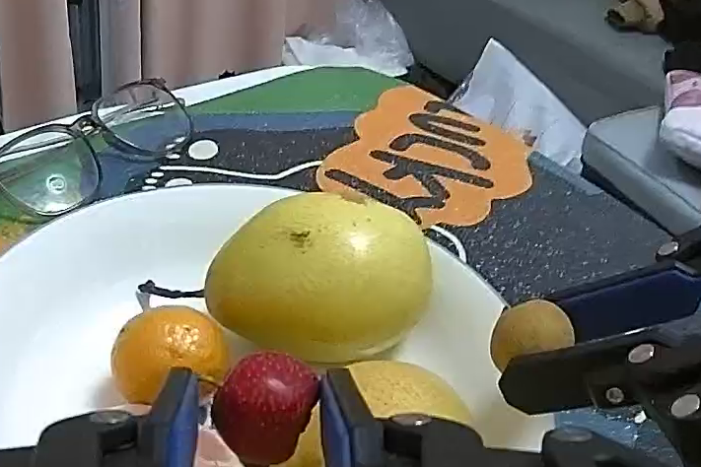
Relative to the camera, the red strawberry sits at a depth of 14.4 cm.
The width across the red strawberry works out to 2.0 cm.
